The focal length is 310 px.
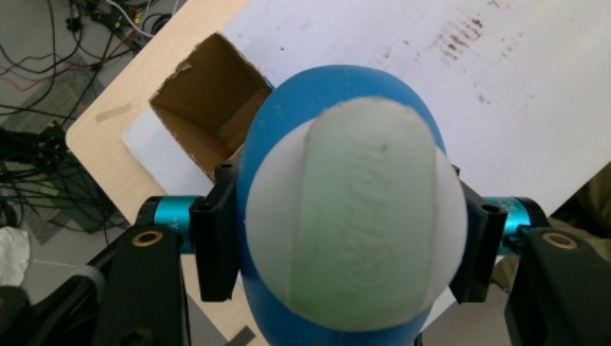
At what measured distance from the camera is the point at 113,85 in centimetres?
51.6

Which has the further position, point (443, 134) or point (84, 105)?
point (84, 105)

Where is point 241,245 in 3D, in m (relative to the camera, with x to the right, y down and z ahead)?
(-0.019, 0.021, 0.091)

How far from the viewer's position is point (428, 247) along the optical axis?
62 mm

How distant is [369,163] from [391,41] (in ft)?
1.400

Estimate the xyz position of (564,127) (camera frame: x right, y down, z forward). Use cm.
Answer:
(32.9, -5.8, 39.4)

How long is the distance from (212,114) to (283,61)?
0.130m

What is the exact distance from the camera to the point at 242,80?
39.8cm

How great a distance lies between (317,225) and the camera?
61 mm

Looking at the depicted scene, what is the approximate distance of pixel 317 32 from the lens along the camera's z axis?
448 mm

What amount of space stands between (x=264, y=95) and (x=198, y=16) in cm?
18.0

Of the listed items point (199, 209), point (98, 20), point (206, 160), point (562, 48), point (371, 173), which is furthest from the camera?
point (98, 20)

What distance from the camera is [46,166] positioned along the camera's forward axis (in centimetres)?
122.9

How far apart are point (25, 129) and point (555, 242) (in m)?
1.712

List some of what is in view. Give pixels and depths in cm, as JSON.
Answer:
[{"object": "cap", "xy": [359, 216], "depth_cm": 6.1}]

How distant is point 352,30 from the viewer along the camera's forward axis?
441mm

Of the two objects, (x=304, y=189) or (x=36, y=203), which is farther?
(x=36, y=203)

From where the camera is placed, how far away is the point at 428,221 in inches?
2.41
